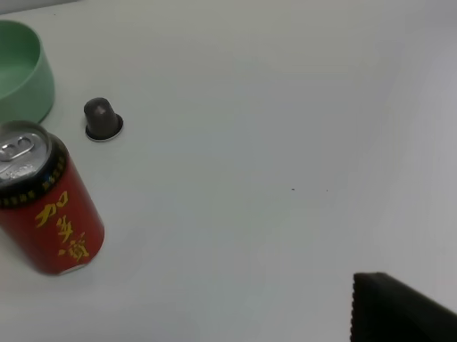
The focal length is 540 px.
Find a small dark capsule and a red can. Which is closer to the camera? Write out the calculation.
Small dark capsule: pixel (103, 118), depth ≈ 48.6 cm
Red can: pixel (38, 200), depth ≈ 34.4 cm
Compare the depths: 34.4 < 48.6
Closer to the camera: red can
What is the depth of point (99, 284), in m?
0.408
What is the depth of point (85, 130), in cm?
51.0
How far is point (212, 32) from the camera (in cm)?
57.5
